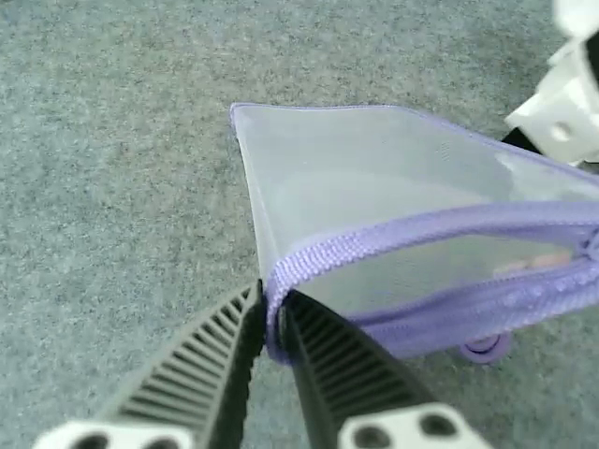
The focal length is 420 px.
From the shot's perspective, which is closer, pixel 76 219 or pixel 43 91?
pixel 76 219

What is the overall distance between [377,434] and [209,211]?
225 mm

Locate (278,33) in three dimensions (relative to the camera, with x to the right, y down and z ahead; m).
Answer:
(-0.016, -0.154, 0.340)

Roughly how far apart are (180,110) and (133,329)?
0.157m

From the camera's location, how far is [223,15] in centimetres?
34.5

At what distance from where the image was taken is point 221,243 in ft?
0.894

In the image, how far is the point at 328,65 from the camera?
32.8 centimetres

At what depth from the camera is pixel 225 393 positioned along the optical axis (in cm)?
8.3

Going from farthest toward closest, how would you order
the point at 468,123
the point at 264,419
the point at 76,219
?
the point at 468,123
the point at 76,219
the point at 264,419

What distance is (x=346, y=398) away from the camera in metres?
0.082

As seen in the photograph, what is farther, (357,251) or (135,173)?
(135,173)

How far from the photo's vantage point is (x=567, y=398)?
24.2 centimetres

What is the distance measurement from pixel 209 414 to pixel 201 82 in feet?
0.938

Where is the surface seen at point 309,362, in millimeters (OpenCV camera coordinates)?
(2, 31, 94)

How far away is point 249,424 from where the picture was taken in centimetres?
23.5

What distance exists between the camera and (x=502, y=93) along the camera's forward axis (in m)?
0.322

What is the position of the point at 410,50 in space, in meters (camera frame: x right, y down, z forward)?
(0.088, -0.137, 0.335)

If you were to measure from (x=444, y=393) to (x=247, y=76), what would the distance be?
25.5 centimetres

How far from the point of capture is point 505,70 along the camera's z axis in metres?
0.330

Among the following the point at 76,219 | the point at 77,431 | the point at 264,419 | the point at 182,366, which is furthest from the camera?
the point at 76,219

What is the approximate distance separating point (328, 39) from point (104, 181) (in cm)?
20.2

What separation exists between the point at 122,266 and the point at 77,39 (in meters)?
0.196

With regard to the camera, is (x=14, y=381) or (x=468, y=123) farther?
(x=468, y=123)
